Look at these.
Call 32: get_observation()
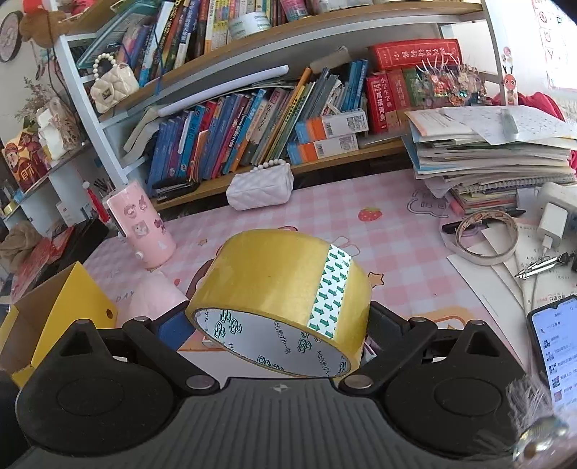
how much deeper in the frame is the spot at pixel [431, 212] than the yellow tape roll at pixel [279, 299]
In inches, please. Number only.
10.2
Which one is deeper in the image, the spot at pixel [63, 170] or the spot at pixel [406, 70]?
spot at pixel [63, 170]
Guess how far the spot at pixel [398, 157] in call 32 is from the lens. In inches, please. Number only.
19.3
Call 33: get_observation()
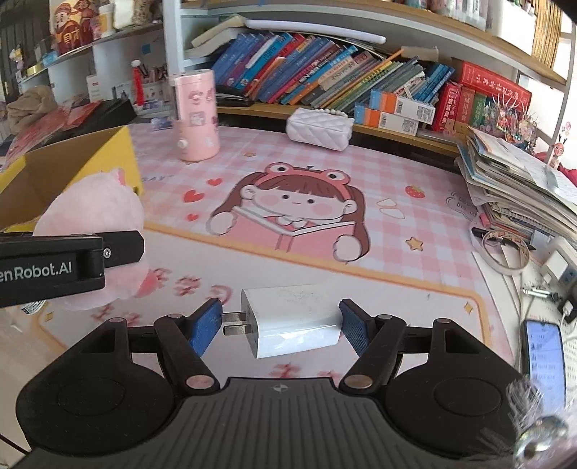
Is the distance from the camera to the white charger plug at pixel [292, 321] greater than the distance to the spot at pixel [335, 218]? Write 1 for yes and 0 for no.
0
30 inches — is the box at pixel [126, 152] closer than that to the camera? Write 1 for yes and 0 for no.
1
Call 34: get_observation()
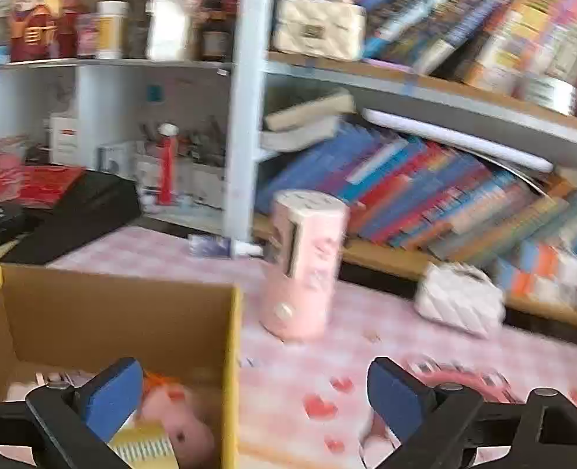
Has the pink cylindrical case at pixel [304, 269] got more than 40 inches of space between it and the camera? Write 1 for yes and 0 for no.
0
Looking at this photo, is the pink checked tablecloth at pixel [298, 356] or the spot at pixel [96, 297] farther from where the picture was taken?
pink checked tablecloth at pixel [298, 356]
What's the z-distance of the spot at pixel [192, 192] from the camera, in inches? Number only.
35.5
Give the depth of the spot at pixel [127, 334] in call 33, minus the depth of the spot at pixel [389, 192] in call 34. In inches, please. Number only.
-24.4
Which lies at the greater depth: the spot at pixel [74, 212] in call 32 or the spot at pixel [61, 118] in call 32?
spot at pixel [74, 212] in call 32
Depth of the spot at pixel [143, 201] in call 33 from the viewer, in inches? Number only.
14.6
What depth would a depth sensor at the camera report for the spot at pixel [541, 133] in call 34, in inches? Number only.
27.1
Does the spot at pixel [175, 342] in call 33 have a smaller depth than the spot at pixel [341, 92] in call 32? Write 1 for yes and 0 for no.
1
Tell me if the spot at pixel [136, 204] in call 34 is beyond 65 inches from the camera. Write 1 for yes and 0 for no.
0
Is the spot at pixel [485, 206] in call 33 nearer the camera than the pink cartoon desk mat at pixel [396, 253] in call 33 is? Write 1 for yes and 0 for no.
0
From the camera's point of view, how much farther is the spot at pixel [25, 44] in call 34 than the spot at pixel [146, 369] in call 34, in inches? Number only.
15.2
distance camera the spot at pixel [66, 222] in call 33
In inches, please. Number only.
4.5
